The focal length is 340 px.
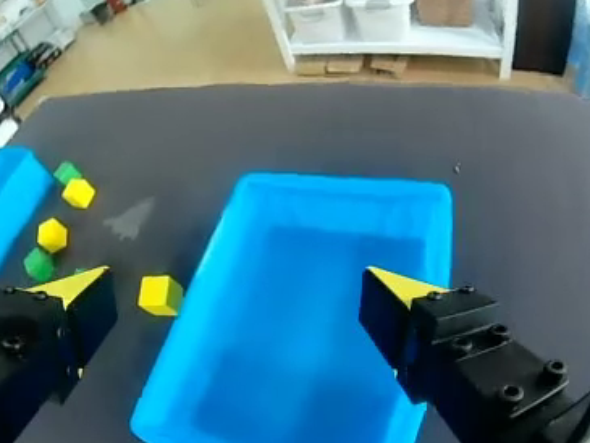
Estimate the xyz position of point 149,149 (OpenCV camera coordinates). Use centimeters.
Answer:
(-21.0, -10.0, 45.6)

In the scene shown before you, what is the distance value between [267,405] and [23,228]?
46.0 cm

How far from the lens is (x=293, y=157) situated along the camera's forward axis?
1.246ft

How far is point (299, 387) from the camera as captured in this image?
24.8cm

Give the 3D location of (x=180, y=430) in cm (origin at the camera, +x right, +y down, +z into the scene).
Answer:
(-8.3, 17.6, 22.9)

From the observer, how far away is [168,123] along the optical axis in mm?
477

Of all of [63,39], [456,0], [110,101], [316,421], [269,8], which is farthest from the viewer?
[63,39]

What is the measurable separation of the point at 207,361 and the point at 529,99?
0.44m

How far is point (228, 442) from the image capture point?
0.765 ft

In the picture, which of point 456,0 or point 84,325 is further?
point 456,0

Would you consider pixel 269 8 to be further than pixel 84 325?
Yes

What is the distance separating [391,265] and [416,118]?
181 mm

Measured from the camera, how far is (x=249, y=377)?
260 millimetres

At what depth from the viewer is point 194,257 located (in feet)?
1.12

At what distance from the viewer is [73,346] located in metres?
0.07

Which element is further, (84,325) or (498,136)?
(498,136)

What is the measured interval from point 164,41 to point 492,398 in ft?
9.62

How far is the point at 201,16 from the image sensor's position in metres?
2.42

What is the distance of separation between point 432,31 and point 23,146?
1.61m

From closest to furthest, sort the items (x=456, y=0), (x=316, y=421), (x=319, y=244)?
(x=316, y=421), (x=319, y=244), (x=456, y=0)

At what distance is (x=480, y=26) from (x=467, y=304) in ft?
5.46

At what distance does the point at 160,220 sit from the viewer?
37.9cm

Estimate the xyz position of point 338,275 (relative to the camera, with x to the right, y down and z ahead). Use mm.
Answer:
(38, 47, 290)
